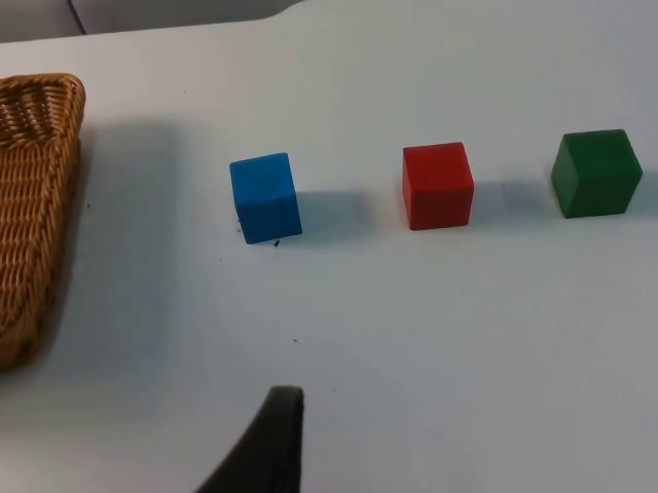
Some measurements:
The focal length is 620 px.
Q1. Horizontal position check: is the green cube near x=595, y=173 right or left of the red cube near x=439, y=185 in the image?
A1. right

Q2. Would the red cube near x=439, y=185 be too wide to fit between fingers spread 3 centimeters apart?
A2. yes

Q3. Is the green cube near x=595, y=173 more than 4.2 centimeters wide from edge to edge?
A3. yes

